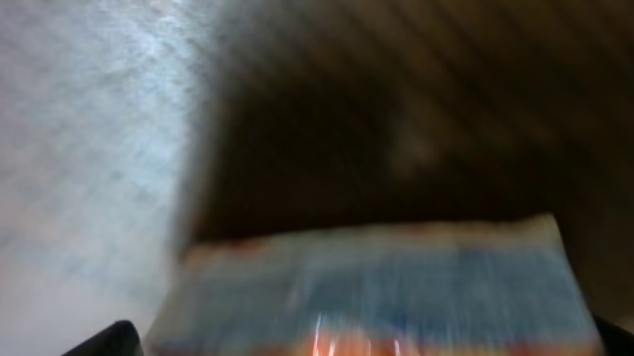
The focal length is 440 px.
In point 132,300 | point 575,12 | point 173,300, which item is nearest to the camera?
point 575,12

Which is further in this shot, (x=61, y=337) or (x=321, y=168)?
(x=61, y=337)

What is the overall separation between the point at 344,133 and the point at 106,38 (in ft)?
0.139

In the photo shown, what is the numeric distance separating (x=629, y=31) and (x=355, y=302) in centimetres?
5.7

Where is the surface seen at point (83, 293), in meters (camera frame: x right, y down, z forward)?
(-0.061, 0.030, 0.115)

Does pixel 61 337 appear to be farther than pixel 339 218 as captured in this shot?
Yes

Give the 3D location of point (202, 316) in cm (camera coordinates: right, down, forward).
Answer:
(-2.0, 2.4, 7.5)

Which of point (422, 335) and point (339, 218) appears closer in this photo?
point (422, 335)

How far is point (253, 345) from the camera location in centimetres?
6.8

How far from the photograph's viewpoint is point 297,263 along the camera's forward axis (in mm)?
79

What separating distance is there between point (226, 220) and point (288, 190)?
0.055ft

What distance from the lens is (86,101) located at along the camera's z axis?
3.20 inches

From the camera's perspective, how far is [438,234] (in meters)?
0.078

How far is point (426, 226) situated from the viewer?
0.084m

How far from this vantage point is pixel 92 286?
0.113 m

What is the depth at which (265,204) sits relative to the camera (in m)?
0.089

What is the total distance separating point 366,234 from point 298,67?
0.033m

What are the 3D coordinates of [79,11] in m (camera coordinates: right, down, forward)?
(-0.038, -0.027, 0.072)

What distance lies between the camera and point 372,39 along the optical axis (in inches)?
2.63

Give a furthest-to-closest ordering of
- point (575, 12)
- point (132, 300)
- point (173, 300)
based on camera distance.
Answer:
point (132, 300) > point (173, 300) > point (575, 12)

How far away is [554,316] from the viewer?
0.197 ft

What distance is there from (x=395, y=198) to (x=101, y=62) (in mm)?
57
